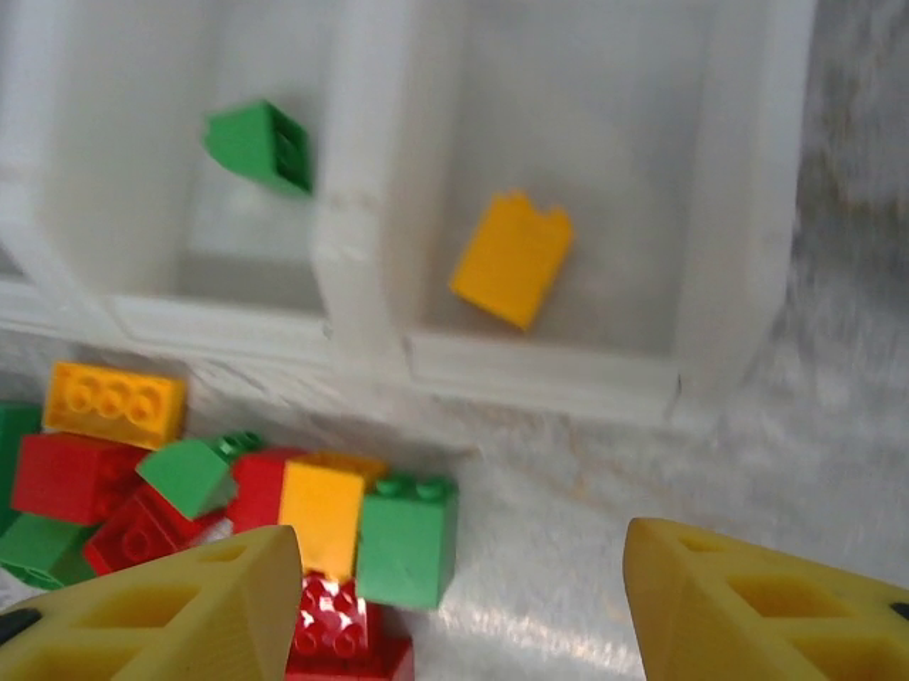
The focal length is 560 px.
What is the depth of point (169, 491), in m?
0.221
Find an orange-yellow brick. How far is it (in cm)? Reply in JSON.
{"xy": [105, 403], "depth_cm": 25.2}
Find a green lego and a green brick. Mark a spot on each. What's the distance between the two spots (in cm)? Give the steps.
Green lego: at (408, 517), depth: about 20.3 cm
Green brick: at (188, 471), depth: about 22.0 cm
Gap in the image plane: about 9.0 cm
Depth gap = 22.0 - 20.3 = 1.7 cm
Distance = sqrt(gap in the image plane^2 + depth gap^2) = sqrt(9.0^2 + 1.7^2) = 9.2 cm
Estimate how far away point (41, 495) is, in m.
0.231
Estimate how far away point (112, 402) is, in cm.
25.2
